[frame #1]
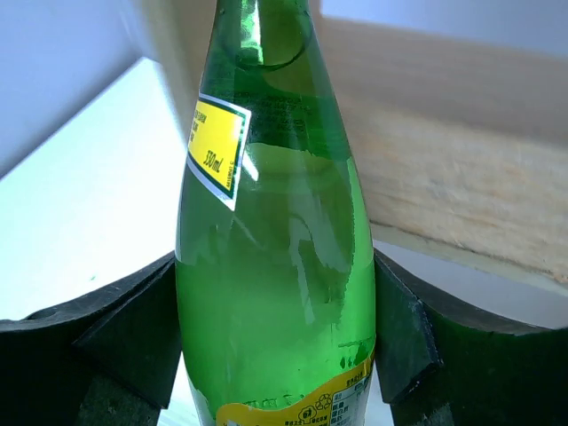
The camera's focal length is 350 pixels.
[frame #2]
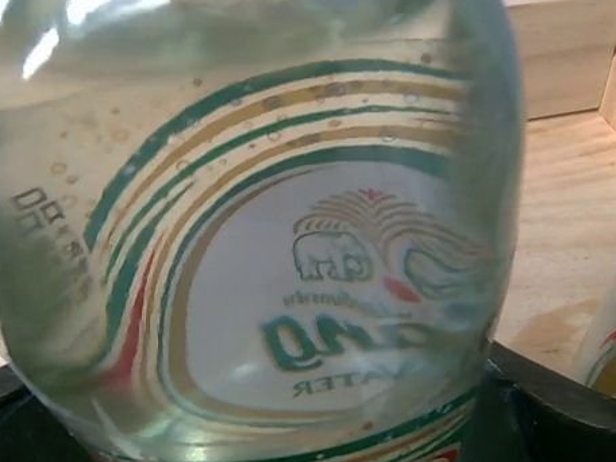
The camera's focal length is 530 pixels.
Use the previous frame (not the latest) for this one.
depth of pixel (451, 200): 0.184 metres
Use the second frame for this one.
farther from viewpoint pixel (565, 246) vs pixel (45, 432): pixel (565, 246)
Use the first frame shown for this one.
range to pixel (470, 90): 0.240 metres
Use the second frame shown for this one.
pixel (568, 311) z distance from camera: 0.168 metres
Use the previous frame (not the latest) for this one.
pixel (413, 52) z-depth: 0.268 metres
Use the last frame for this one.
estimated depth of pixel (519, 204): 0.204 metres
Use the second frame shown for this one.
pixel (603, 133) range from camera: 0.230 metres
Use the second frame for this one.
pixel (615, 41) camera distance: 0.222 metres
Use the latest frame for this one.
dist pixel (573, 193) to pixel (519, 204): 0.022 metres
